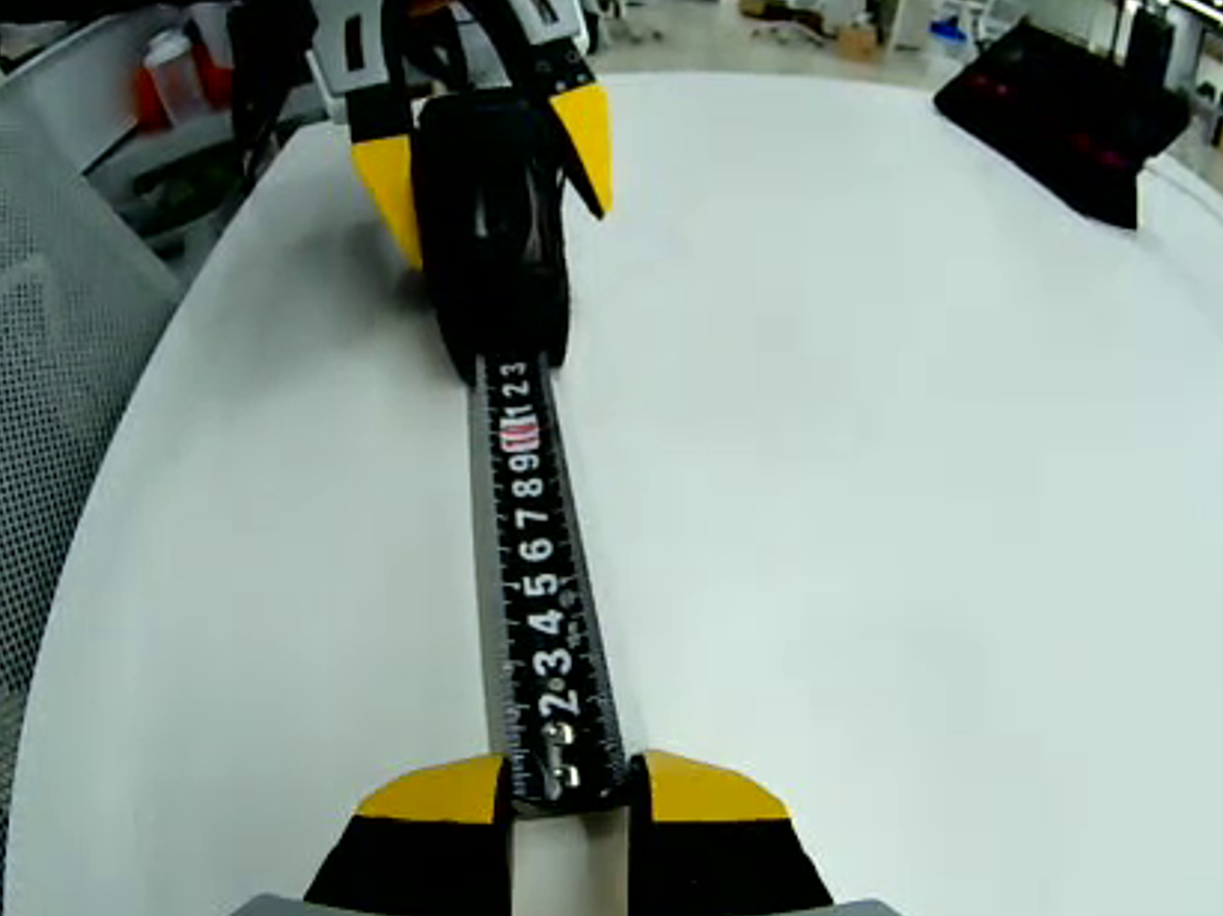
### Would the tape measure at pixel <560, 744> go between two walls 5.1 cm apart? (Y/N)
Y

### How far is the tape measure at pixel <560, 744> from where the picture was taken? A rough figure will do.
12 cm

